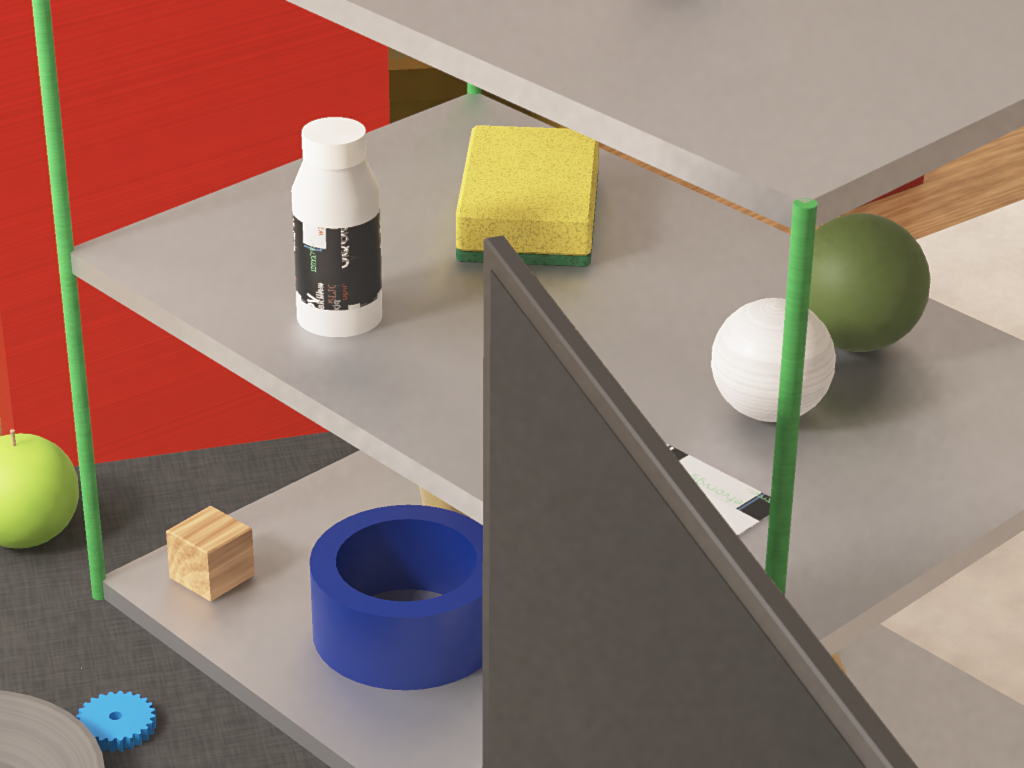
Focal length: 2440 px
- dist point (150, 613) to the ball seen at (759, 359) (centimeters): 42.4
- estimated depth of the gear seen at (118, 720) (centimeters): 127.6
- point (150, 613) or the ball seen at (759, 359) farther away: point (150, 613)
